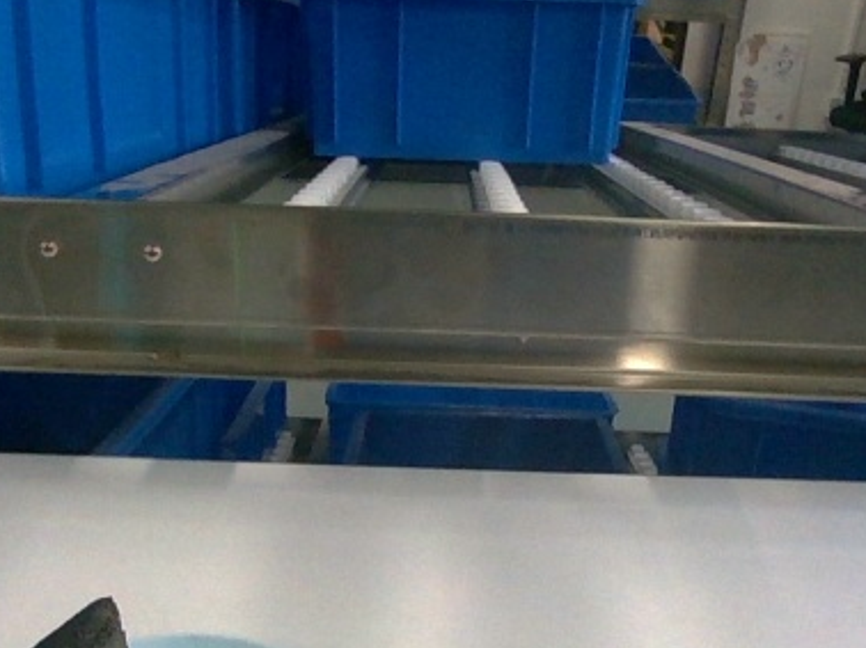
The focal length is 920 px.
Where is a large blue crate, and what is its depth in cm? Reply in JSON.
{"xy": [406, 76], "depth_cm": 94.7}
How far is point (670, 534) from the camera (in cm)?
55.5
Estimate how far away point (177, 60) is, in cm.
77.5
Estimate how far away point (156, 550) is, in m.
0.524
